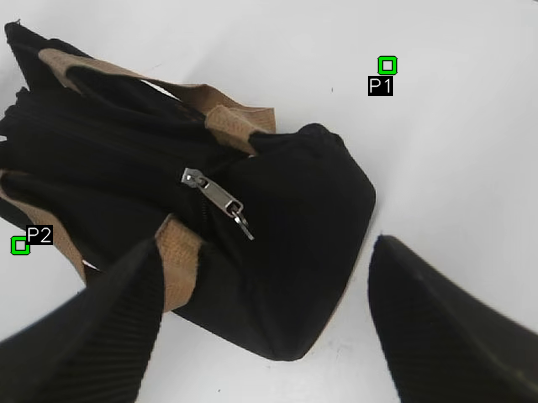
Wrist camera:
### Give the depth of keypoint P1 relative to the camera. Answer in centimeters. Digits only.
37.8

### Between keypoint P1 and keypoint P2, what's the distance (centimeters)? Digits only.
40.0

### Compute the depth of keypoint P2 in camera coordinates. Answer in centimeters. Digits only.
42.0

